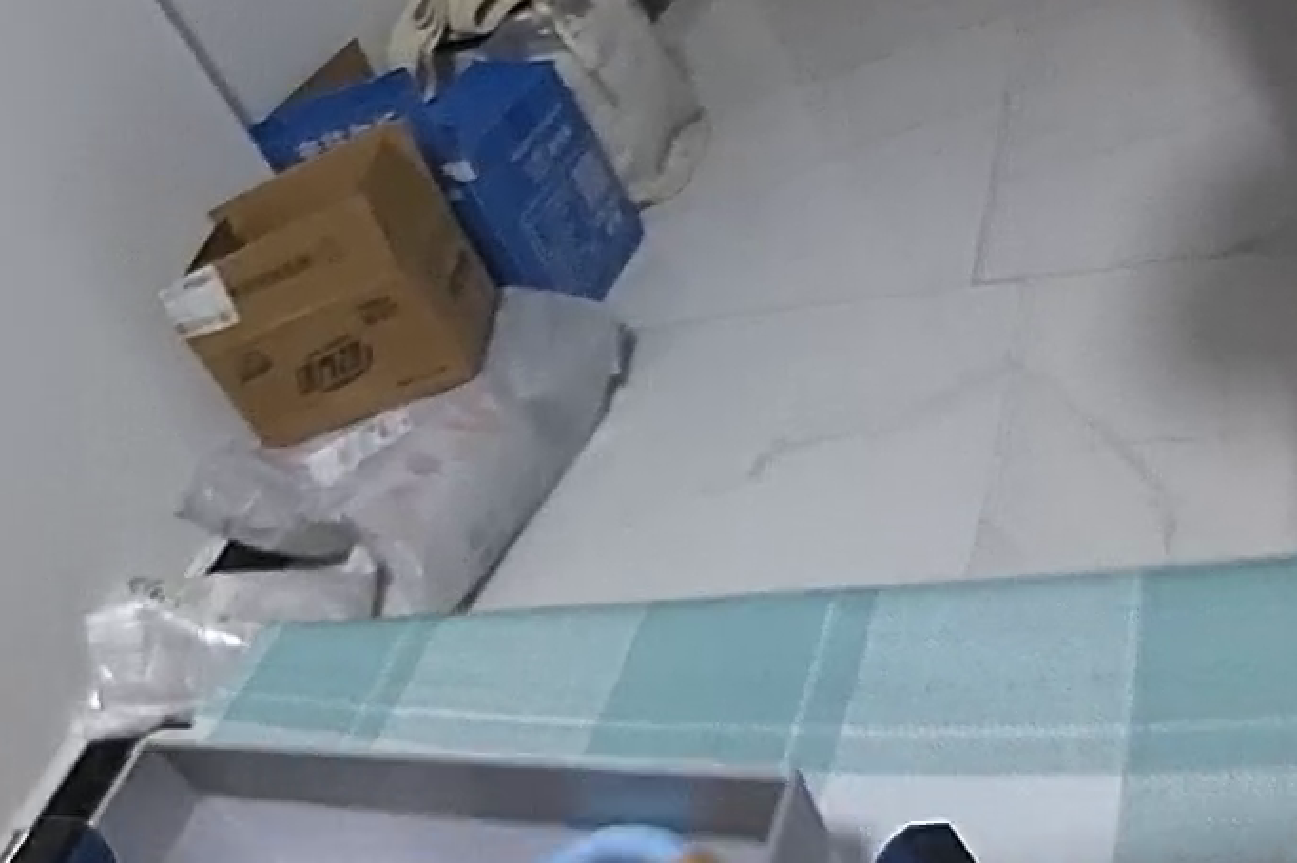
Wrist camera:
**Check whether the box at pixel (x=337, y=295) measures more than 40 centimetres from side to side.
A) Yes
B) No**
B

**What distance is there between the plastic bag at pixel (x=432, y=483) and the box at pixel (x=337, y=295)?
A) 10.6 centimetres
B) 20.6 centimetres
C) 40.0 centimetres**
B

**camera to the box at pixel (x=337, y=295) distance pls
A) 110.1 centimetres
B) 184.1 centimetres**
A

